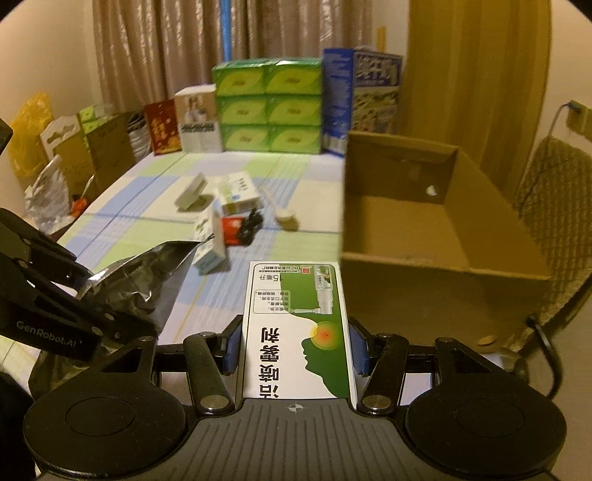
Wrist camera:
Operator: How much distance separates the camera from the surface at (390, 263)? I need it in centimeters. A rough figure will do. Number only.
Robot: 20
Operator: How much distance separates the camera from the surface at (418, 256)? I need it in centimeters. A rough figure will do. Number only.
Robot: 39
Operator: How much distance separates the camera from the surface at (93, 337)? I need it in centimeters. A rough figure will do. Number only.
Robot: 10
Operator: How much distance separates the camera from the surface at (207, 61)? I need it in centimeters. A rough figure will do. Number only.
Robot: 128
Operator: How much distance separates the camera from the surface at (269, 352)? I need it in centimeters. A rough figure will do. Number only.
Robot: 12
